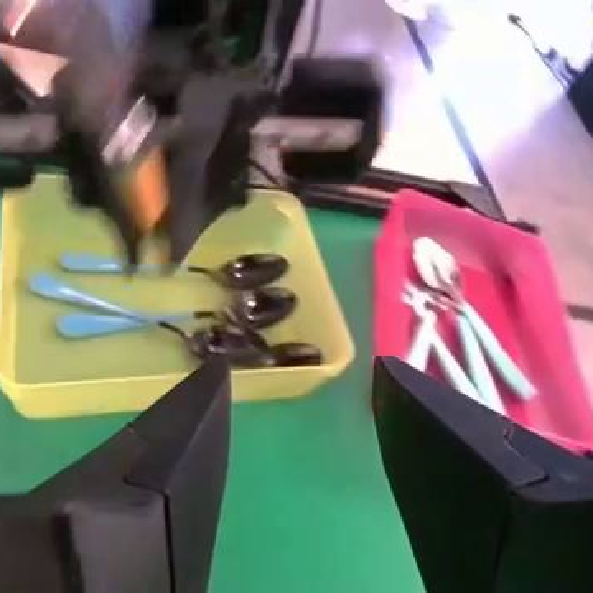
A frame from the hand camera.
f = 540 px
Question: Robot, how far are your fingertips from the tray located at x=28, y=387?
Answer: 27.1 centimetres.

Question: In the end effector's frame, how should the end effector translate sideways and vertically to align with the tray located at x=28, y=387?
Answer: 15.5 centimetres to the left, 11.5 centimetres down.

